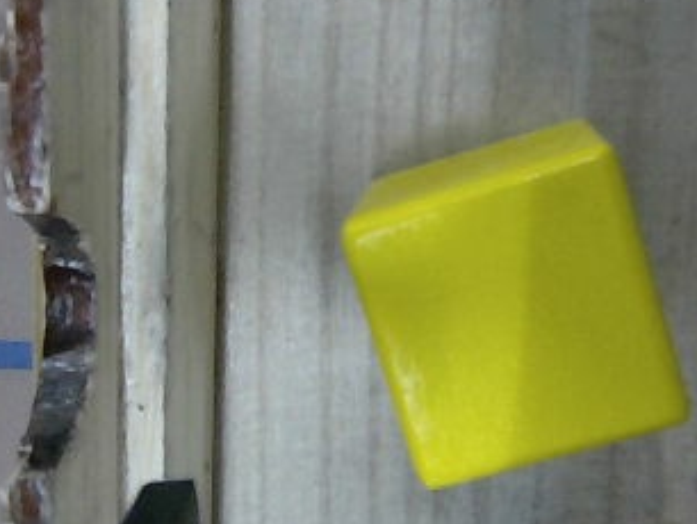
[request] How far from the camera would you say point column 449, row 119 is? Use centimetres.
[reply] 21.2cm
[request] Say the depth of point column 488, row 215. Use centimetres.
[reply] 16.8cm
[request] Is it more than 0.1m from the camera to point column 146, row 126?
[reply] yes
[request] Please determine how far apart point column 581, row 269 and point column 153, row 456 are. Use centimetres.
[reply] 8.3cm
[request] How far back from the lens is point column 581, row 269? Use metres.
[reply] 0.168m
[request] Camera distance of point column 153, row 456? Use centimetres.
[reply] 19.6cm
